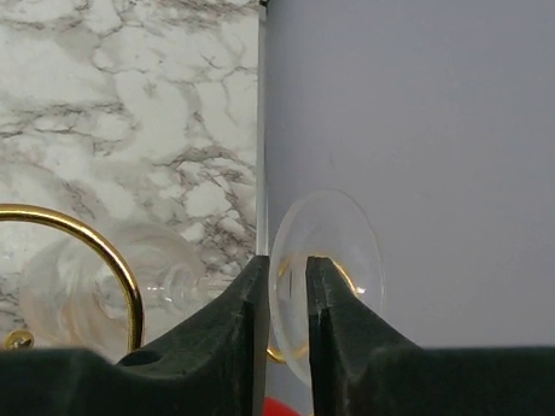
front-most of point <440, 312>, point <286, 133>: Point <440, 312>.
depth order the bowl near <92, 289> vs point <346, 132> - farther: Point <346, 132>.
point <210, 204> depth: 539mm.
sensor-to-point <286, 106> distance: 622mm.
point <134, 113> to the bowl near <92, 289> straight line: 178mm.
